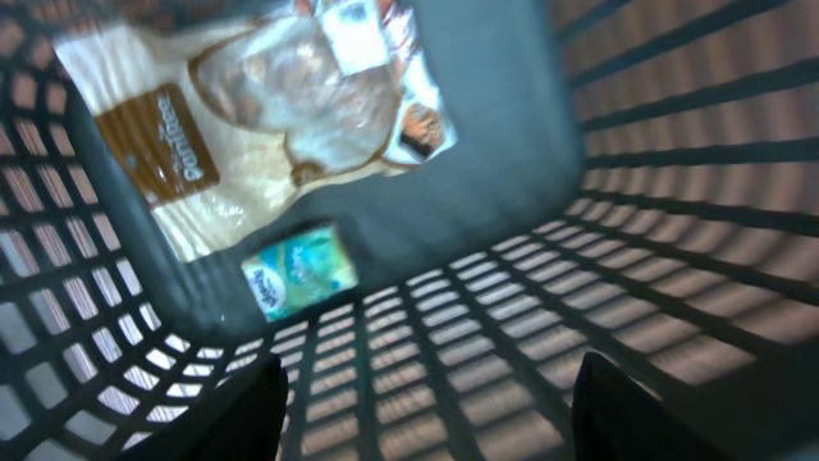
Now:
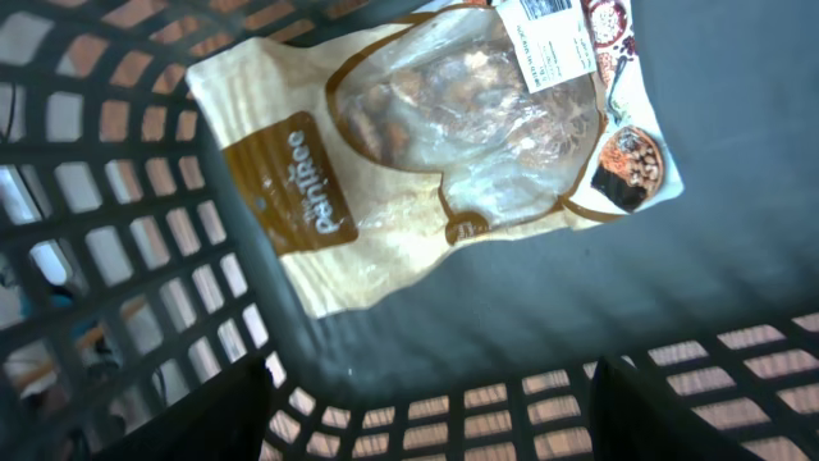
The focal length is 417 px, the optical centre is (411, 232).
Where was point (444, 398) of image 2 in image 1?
[304, 322]
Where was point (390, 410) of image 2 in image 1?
[259, 340]
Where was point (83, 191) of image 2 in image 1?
out of view
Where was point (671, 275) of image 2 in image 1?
[459, 210]
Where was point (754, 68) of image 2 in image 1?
[491, 69]
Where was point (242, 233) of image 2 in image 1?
[113, 197]
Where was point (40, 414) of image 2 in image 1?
out of view
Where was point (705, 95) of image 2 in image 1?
[465, 85]
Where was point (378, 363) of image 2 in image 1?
[246, 304]
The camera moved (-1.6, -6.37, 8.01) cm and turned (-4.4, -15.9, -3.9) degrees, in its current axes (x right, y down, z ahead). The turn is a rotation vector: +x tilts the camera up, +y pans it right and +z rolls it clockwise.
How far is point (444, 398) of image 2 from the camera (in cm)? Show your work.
In image 1: (304, 322)
Lens distortion: small
With the camera's turn undone = (304, 322) rotated by (4.4, 15.9, 3.9) degrees = (418, 283)
Shift in y = 283 − 398 = -115 px
Pixels from centre = 283 − 232 = 51 px
Depth = (focal length × move down − pixels from centre × move ahead) / shift = (417 × (-6.37) − 51 × 8.01) / (-115) = (-2656.29 − 408.51) / (-115) = -3064.8 / (-115) = 26.7 cm
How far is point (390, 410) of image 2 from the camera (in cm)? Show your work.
In image 1: (259, 340)
Lens distortion: small
With the camera's turn undone = (259, 340) rotated by (4.4, 15.9, 3.9) degrees = (377, 295)
Shift in y = 295 − 410 = -115 px
Pixels from centre = 295 − 232 = 63 px
Depth = (focal length × move down − pixels from centre × move ahead) / shift = (417 × (-6.37) − 63 × 8.01) / (-115) = (-2656.29 − 504.63) / (-115) = -3160.92 / (-115) = 27.5 cm
